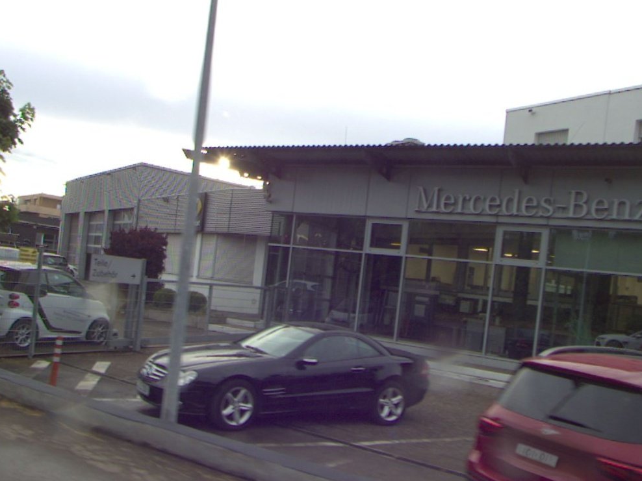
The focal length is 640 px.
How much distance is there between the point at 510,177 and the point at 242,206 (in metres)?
11.9

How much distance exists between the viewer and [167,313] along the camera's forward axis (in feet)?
65.1

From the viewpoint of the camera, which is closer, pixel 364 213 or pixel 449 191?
pixel 449 191

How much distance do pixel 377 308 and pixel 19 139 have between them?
1586 cm

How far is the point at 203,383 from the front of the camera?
7.72m

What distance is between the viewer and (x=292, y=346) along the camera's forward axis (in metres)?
10.2

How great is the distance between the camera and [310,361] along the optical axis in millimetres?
8475

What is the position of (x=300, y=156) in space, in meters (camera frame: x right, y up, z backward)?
(-0.59, 2.26, -18.19)

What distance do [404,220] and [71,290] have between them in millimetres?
9053

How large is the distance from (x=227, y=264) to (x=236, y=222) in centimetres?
192

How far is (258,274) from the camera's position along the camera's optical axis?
25257 millimetres

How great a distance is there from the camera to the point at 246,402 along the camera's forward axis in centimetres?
804

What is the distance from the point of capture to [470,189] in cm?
1649

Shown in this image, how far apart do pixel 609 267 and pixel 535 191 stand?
239 centimetres

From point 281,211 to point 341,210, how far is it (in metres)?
2.02

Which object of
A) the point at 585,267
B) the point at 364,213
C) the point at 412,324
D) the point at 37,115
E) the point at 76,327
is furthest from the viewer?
the point at 412,324

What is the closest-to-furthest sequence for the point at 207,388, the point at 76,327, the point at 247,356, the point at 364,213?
the point at 207,388
the point at 247,356
the point at 76,327
the point at 364,213

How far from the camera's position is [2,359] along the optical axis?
421 inches

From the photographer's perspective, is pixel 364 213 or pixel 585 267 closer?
pixel 585 267

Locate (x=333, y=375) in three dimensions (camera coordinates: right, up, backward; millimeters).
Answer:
(158, -1792, -8739)

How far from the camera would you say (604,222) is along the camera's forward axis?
14895mm

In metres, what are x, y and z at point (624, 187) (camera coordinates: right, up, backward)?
(6.79, 1.11, -14.80)
